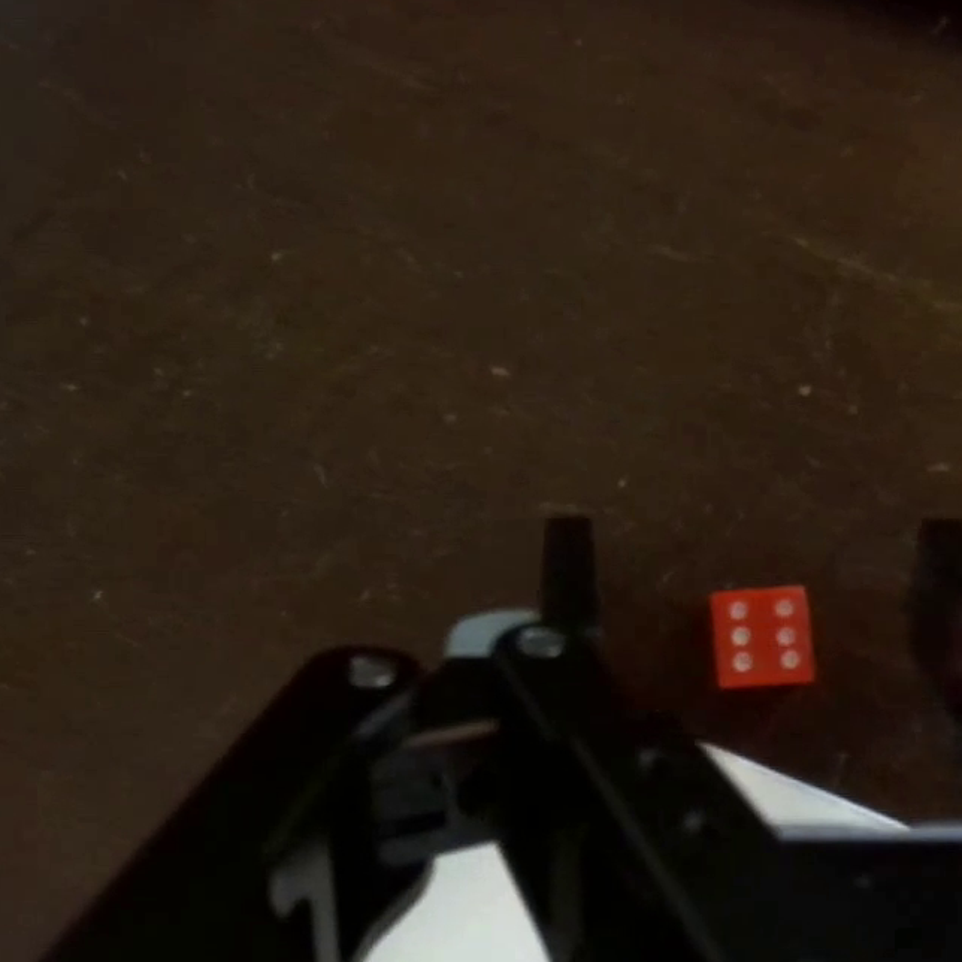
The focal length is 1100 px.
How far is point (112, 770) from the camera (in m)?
0.197
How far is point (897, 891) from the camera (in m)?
0.088
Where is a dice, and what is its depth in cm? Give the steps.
Position in the image: (761, 617)
Edge pixels: (758, 589), (766, 686)
Size in the image = sqrt((766 - 758)^2 + (686 - 589)^2) = 97 px
Real size: about 1.5 cm
Depth = focal length * real size / size in the image = 1100 * 1.5 / 97 = 17.0 cm
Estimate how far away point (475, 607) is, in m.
0.193
